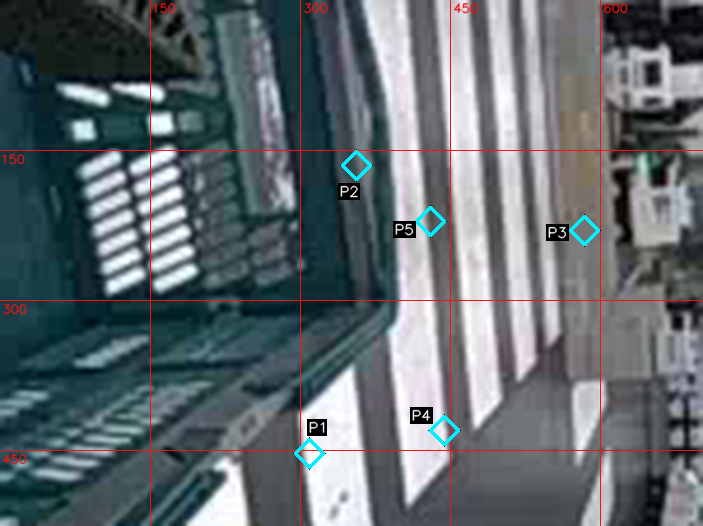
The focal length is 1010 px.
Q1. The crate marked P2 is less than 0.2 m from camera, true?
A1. Nope

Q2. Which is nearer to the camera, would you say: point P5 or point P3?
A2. Point P5

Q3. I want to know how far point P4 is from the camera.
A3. ~3.78 m

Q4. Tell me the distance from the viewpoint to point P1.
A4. ~2.64 m

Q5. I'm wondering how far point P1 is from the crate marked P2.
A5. ~2.23 m

